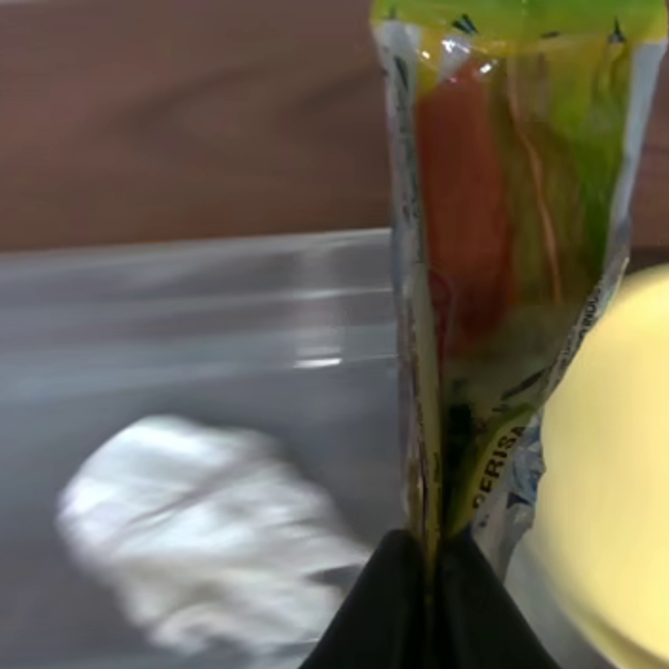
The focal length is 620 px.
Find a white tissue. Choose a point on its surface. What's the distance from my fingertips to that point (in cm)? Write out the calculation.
Where the fingertips would meet: pixel (414, 563), depth ≈ 9.5 cm
White tissue: pixel (197, 525), depth ≈ 22.7 cm
Forward = object depth - fingertip depth = 22.7 - 9.5 = 13.2 cm
Right of the fingertips ≈ -8.1 cm
Down from the fingertips ≈ 3.3 cm
Distance = sqrt(forward^2 + right^2 + down^2) = sqrt(13.2^2 + (-8.1)^2 + 3.3^2) = 15.8 cm
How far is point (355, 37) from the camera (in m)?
0.33
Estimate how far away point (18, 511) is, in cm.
25.4
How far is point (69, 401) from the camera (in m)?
0.27
